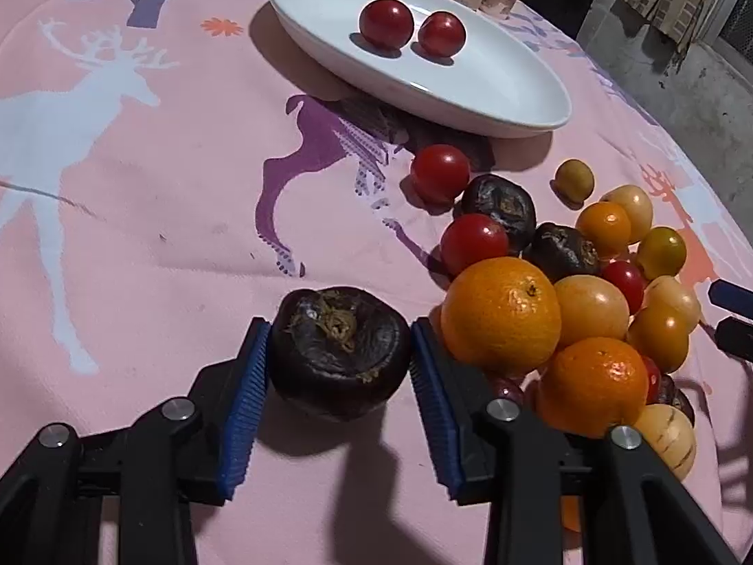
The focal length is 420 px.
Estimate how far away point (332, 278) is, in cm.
16.3
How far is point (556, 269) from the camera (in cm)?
18.9
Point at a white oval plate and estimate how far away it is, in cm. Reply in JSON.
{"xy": [483, 97], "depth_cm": 30.6}
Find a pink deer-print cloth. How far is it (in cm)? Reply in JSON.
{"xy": [71, 220], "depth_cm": 13.9}
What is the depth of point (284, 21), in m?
0.244
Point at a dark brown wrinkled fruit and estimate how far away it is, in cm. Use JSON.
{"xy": [340, 349], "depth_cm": 10.6}
